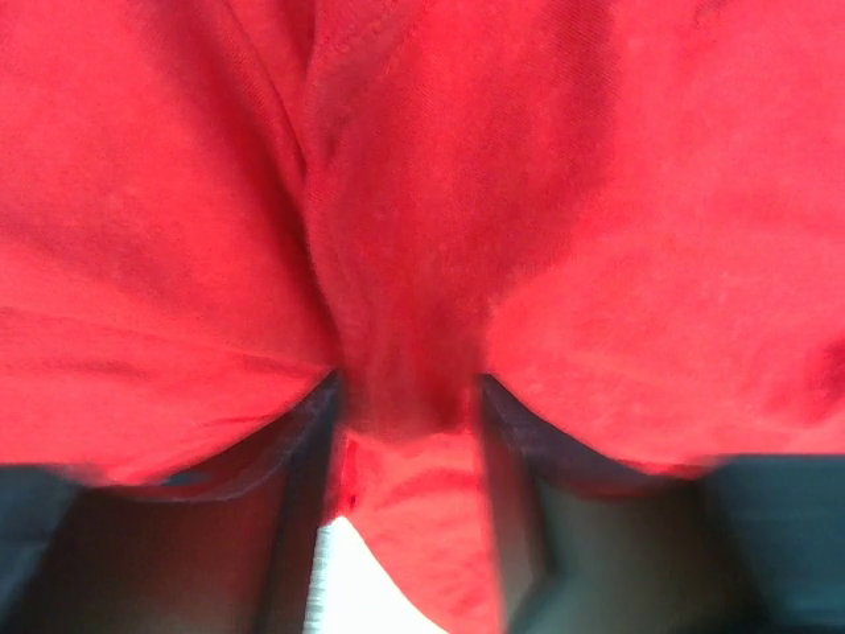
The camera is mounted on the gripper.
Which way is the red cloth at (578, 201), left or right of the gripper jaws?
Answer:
Right
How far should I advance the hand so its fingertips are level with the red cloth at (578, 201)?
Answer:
3.0 cm
